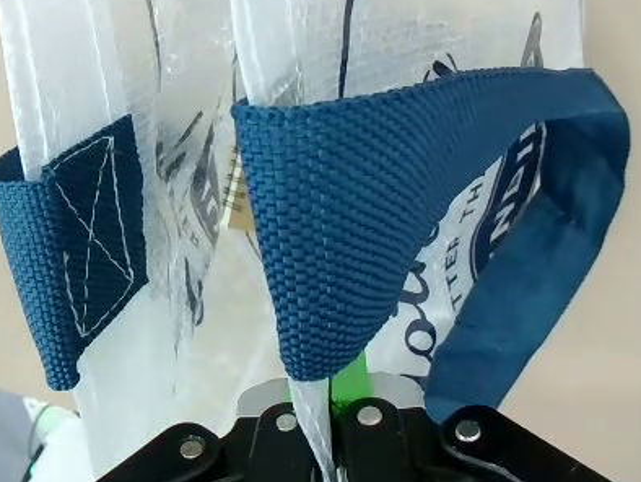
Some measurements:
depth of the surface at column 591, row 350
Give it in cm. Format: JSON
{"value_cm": 39.3}

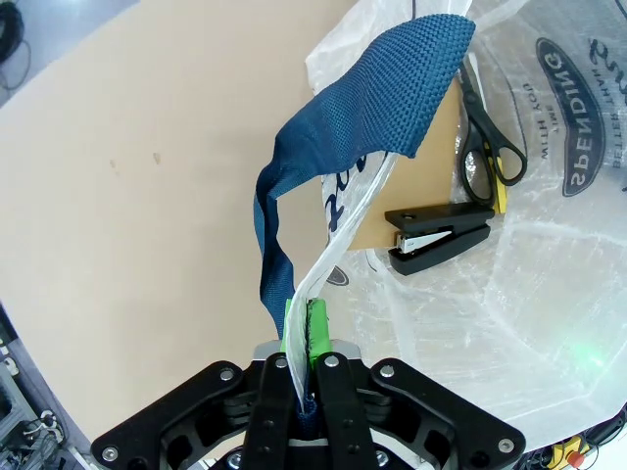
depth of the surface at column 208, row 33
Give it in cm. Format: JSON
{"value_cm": 32.3}

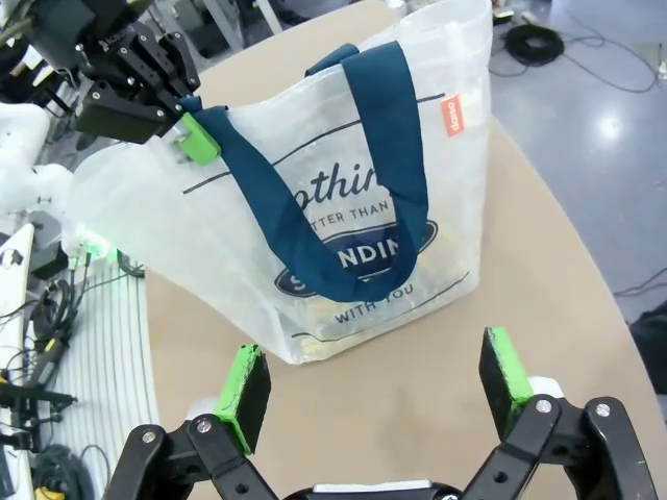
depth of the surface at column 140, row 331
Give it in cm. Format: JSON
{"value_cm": 69.0}

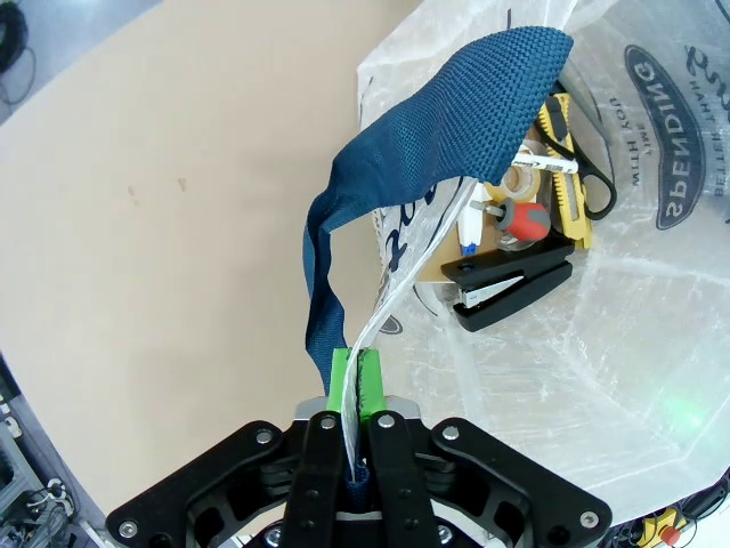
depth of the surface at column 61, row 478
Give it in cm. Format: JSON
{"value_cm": 152.7}

